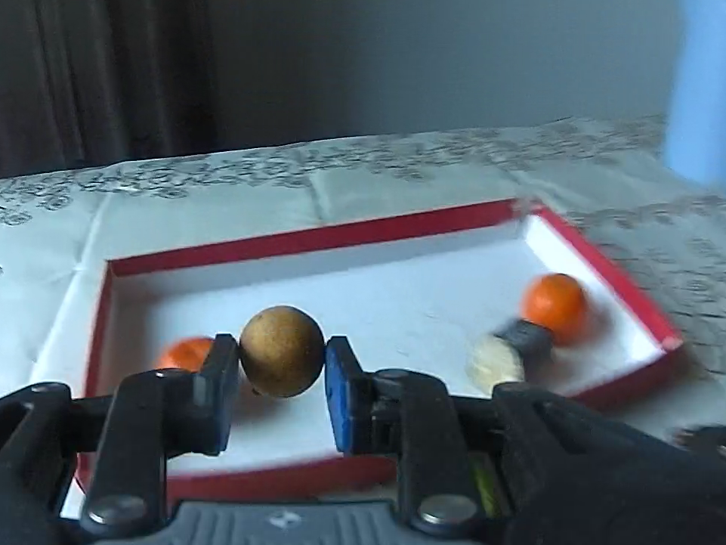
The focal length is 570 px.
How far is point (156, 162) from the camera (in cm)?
62.3
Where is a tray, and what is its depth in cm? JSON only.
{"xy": [415, 286], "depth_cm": 37.5}
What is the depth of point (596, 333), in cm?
31.0
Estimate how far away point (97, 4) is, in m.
0.896
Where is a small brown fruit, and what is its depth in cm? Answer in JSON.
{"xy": [281, 340], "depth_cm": 13.1}
